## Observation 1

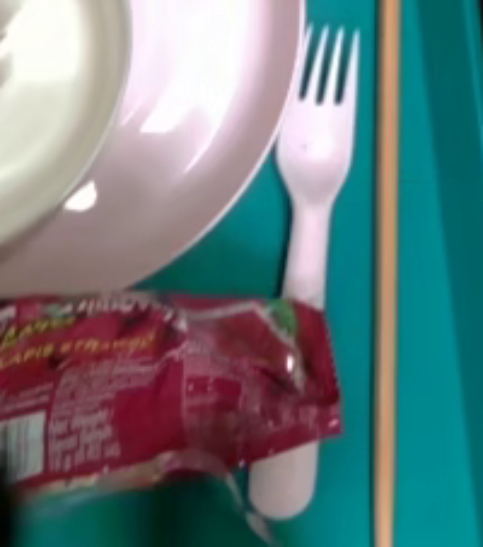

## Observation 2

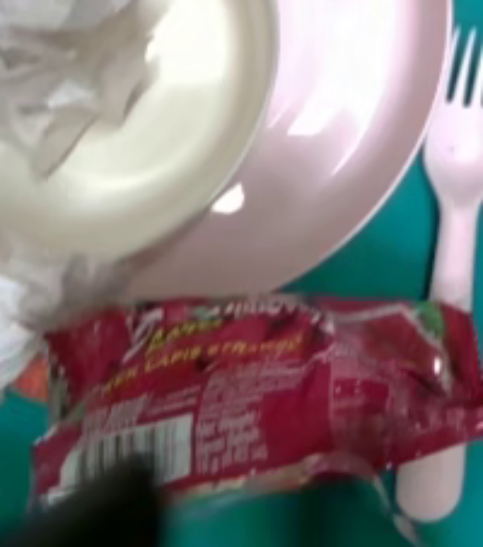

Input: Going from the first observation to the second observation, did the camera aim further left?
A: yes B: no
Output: A
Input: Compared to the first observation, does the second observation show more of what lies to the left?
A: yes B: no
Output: A
